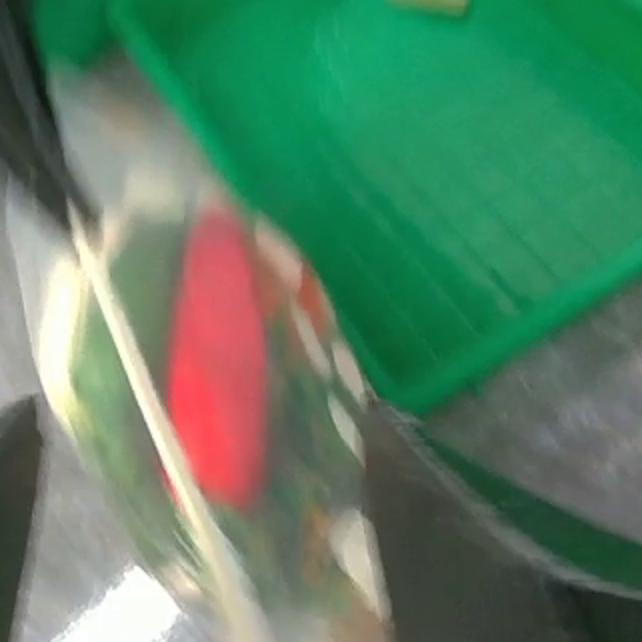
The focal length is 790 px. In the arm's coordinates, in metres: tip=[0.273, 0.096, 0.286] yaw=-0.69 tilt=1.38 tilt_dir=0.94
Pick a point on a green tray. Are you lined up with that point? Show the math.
Green tray: pixel (477, 175)
Going straight down, the gripper lands at: (372, 615)
Gap right in the picture ≈ 0.088 m
Gap up in the picture ≈ 0.242 m
Picture right, in the arm's axes = (cos(yaw), sin(yaw)) = (cos(-0.69), sin(-0.69)) = (0.771, -0.637)
Picture up, in the arm's axes = (-sin(yaw), cos(yaw)) = (0.637, 0.771)
Move = gap right × picture right + gap up × picture up = 0.088 × (0.771, -0.637) + 0.242 × (0.637, 0.771) = (0.222, 0.131) m
Goal = tip + move = (0.273, 0.096) + (0.222, 0.131) = (0.495, 0.227) m
Length of the move = √(0.222² + 0.131²) = 0.258 m
Lined up (within 0.02 m)? 0.258 ≥ 0.02, so no
